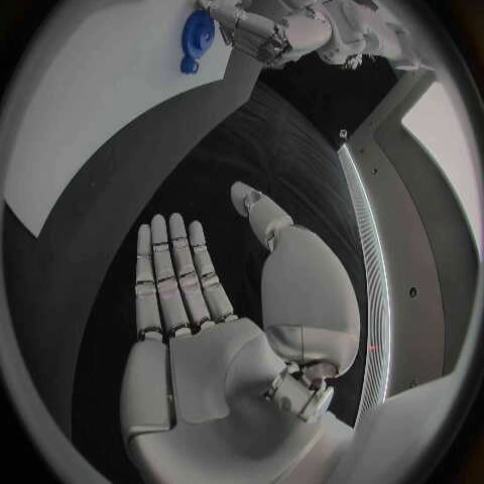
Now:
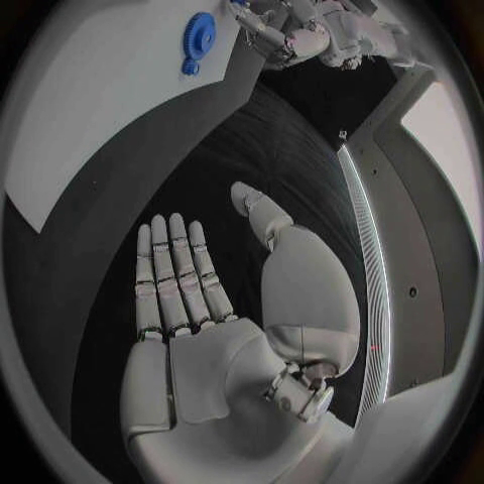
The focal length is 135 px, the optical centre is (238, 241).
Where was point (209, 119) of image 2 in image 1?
[209, 118]
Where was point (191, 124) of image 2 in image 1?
[190, 123]
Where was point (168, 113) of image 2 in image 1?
[168, 112]
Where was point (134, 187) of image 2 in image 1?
[133, 187]
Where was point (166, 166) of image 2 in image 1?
[166, 166]
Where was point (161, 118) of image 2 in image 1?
[161, 117]
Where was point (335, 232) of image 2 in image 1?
[335, 232]
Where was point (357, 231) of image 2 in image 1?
[357, 230]
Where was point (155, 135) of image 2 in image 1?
[155, 135]
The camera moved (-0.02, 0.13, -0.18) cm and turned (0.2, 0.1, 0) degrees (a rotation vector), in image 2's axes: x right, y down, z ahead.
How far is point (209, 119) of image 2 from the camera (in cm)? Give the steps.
Match in image 1: (209, 118)
Lens distortion: too large to triangulate
Estimated depth ≈ 32.5 cm
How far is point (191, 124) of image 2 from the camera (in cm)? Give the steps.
Match in image 1: (190, 123)
Lens distortion: too large to triangulate
Estimated depth ≈ 25.2 cm
